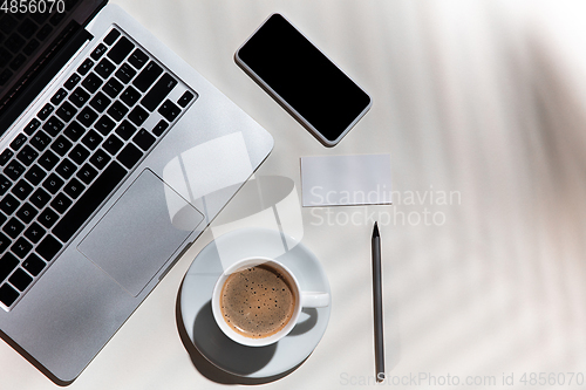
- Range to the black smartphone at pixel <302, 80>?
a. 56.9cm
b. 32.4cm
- a.
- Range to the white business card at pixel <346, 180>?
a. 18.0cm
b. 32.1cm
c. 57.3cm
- c.
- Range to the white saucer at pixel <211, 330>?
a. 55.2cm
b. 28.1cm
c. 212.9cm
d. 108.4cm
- a.
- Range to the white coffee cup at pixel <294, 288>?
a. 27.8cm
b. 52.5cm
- b.
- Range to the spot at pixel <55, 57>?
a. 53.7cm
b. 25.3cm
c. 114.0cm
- a.
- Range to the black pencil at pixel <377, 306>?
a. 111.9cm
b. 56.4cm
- b.
